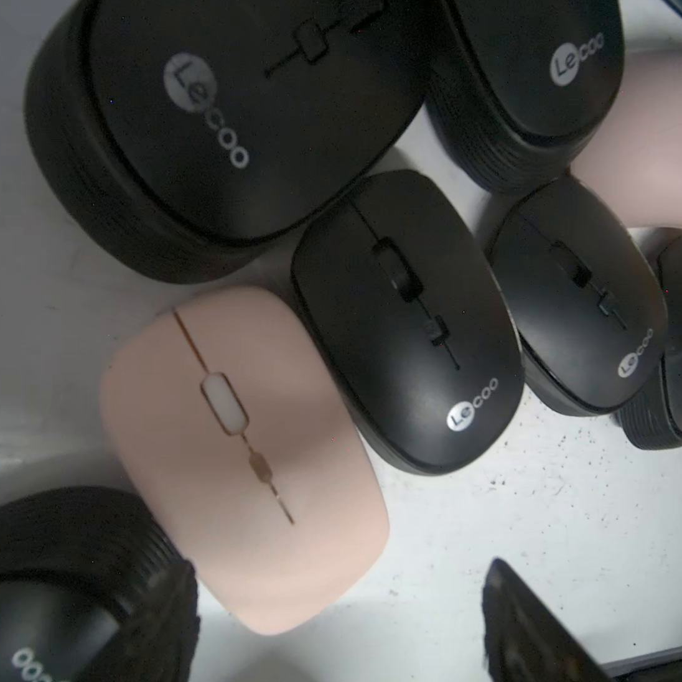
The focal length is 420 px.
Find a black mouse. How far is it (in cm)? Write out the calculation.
Location: (399, 296)
Edges: (330, 367), (494, 280)
Apparent span = √((494 - 330)² + (367 - 280)²) = 186 px
True span ≈ 5.6 cm
Distance from the camera = focal length · true span / apparent span = 420 · 5.6 / 186 = 12.6 cm
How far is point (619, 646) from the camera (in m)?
0.280
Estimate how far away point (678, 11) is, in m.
0.166
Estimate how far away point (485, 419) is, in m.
0.131
